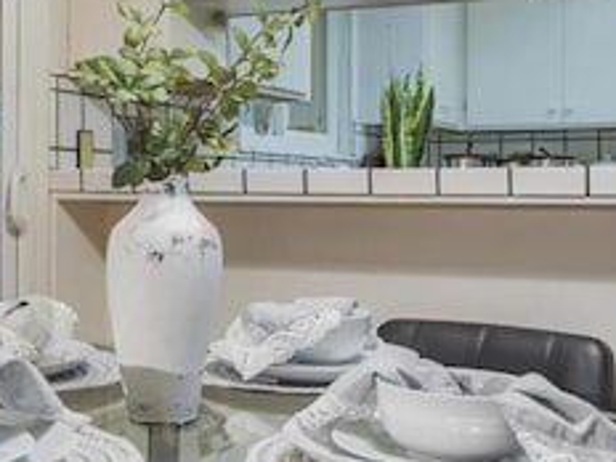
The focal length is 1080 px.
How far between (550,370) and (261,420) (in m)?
0.60

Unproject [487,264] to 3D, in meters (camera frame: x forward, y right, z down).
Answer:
(2.73, 0.43, 0.08)

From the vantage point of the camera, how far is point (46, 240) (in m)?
2.90

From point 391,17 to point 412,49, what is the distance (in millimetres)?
224

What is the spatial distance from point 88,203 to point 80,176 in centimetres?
14

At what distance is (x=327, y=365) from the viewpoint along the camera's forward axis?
5.18 ft

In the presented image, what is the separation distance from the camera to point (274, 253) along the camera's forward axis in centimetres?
292

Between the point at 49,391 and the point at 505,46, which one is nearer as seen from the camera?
the point at 49,391

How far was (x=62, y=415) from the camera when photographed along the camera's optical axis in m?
1.14

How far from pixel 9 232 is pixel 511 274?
128 centimetres

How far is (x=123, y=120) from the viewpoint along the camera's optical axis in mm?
1350

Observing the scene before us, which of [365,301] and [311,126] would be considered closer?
[365,301]

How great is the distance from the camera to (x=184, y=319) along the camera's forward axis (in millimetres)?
1274

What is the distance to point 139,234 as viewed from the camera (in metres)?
1.27

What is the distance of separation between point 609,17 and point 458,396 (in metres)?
3.68

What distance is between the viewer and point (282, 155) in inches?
134

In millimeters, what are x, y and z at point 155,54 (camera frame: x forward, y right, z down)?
(1322, -189, -218)

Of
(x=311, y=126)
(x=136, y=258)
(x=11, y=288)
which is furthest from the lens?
(x=311, y=126)

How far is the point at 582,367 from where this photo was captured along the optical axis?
1752 millimetres

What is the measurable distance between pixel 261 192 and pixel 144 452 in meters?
1.56

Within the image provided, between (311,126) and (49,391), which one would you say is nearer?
(49,391)

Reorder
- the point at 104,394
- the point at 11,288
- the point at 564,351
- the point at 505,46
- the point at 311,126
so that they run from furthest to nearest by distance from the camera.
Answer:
the point at 505,46 > the point at 311,126 > the point at 11,288 > the point at 564,351 > the point at 104,394

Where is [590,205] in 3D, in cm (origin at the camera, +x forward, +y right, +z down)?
(257, 64, -6)
